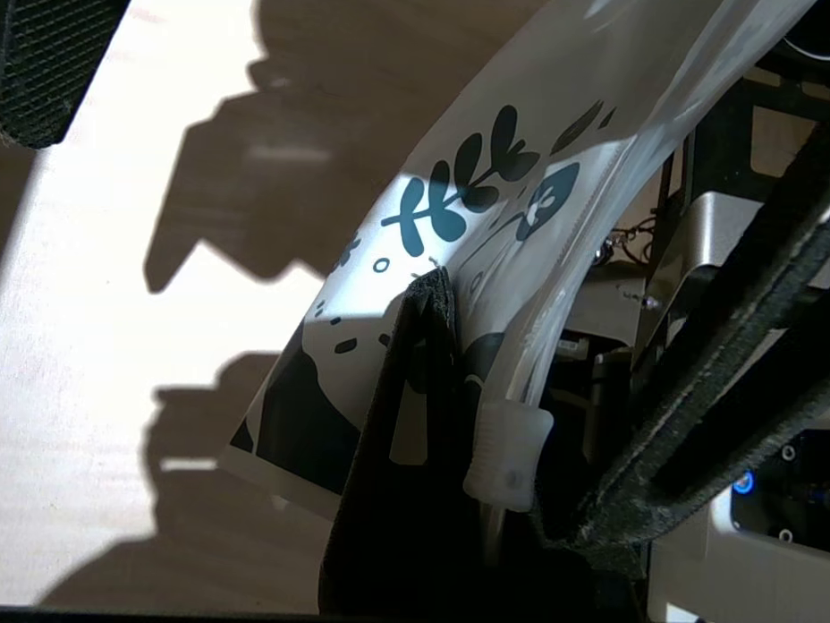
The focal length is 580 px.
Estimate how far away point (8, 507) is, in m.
0.188
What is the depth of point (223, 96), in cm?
23.0
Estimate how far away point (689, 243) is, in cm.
38.5
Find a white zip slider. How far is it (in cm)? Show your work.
Location: (507, 456)
Edge pixels: (493, 507), (519, 402)
Span in the image = sqrt((519 - 493)**2 + (507 - 402)**2) = 108 px
Physical span ~ 1.4 cm
Distance = focal length * physical span / span in the image = 580 * 1.4 / 108 = 7.5 cm
